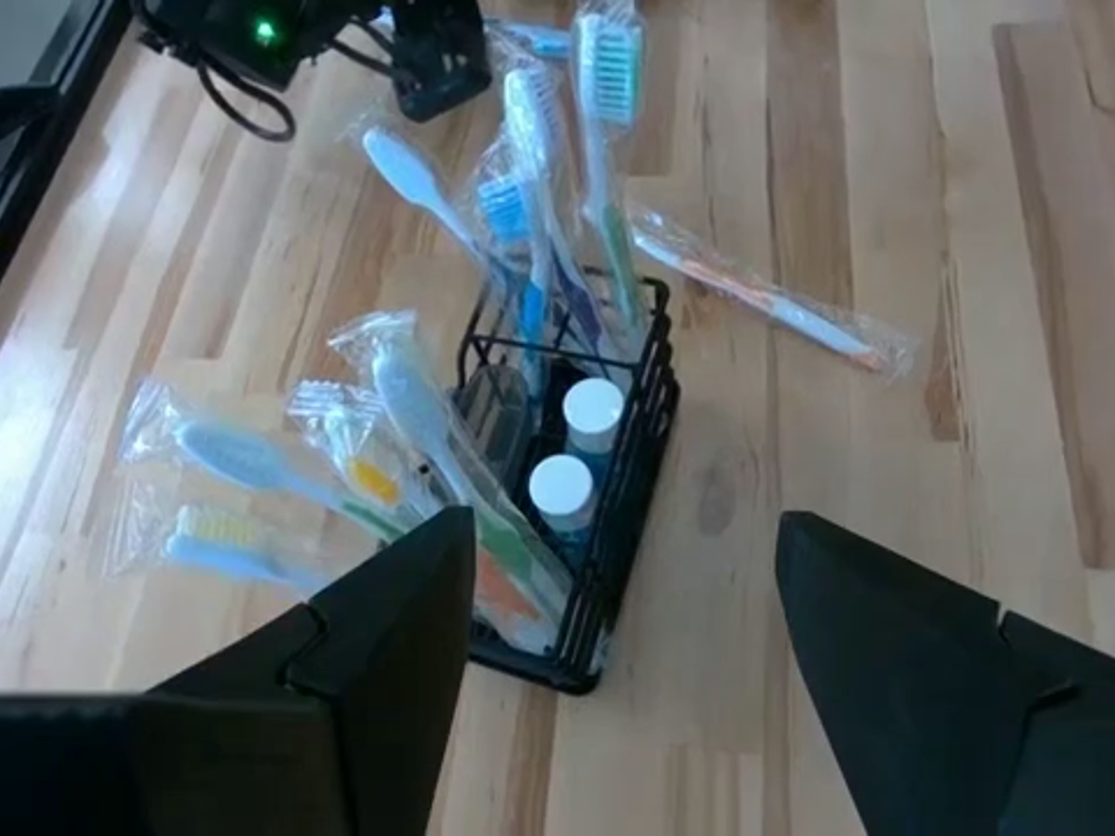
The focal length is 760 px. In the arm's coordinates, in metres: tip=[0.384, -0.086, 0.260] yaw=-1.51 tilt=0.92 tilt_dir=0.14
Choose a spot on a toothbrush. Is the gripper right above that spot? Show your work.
Toothbrush: at (607, 42)
Going straight down, the gripper lands at: (644, 780)
Gap right in the picture ≈ 0.002 m
Gap up in the picture ≈ 0.153 m
Picture right, in the arm's axes = (cos(yaw), sin(yaw)) = (cos(-1.51), sin(-1.51)) = (0.061, -0.998)
Picture up, in the arm's axes = (-sin(yaw), cos(yaw)) = (0.998, 0.061)
Move = gap right × picture right + gap up × picture up = 0.002 × (0.061, -0.998) + 0.153 × (0.998, 0.061) = (0.153, 0.007) m
Target = tip + move = (0.384, -0.086) + (0.153, 0.007) = (0.537, -0.079) m
Length of the move = √(0.153² + 0.007²) = 0.153 m
Lined up (within 0.02 m)? 0.153 ≥ 0.02, so no
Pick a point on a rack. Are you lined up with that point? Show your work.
Rack: at (519, 437)
Going straight down, the gripper lands at: (644, 780)
Gap right in the picture ≈ -0.042 m
Gap up in the picture ≈ 0.117 m
Picture right, in the arm's axes = (cos(yaw), sin(yaw)) = (cos(-1.51), sin(-1.51)) = (0.061, -0.998)
Picture up, in the arm's axes = (-sin(yaw), cos(yaw)) = (0.998, 0.061)
Move = gap right × picture right + gap up × picture up = -0.042 × (0.061, -0.998) + 0.117 × (0.998, 0.061) = (0.114, 0.049) m
Target = tip + move = (0.384, -0.086) + (0.114, 0.049) = (0.498, -0.037) m
Length of the move = √(0.114² + 0.049²) = 0.124 m
Lined up (within 0.02 m)? 0.124 ≥ 0.02, so no
